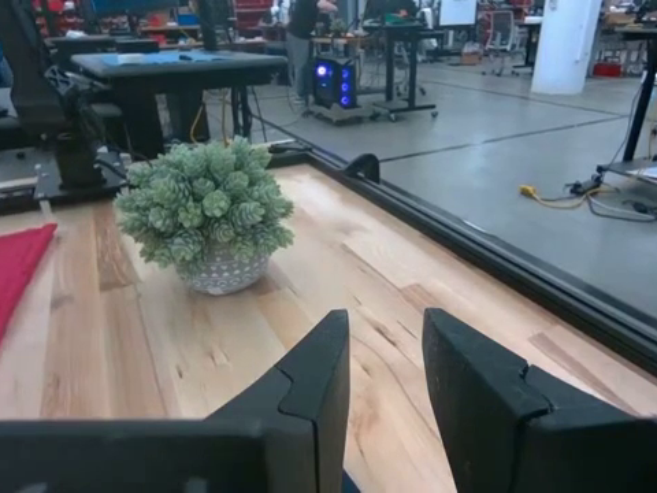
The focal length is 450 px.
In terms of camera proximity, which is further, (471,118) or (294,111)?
(294,111)

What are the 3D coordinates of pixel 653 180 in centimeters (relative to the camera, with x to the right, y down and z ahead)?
(195.2, -39.8, 257.3)

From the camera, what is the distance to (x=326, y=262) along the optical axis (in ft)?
1.60

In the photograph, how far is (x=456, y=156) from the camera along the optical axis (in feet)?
11.58

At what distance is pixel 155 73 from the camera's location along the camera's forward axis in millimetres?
1033

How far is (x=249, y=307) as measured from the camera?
416 millimetres

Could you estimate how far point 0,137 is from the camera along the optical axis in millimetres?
920

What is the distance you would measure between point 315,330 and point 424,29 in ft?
16.21

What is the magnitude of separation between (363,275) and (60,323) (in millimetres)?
285

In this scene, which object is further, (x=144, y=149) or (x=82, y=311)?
(x=144, y=149)

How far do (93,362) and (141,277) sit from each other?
12.9 centimetres

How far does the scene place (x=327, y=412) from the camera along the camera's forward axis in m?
0.07

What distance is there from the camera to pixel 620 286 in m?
1.89

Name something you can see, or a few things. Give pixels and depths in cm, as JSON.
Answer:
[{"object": "green bushy ball", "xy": [208, 206], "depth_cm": 35.6}]

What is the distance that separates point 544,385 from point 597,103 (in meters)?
6.07

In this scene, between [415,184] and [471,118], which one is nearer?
[415,184]

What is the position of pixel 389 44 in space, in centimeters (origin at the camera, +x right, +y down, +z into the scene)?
(60.8, -200.5, 437.7)

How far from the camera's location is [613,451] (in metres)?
0.04
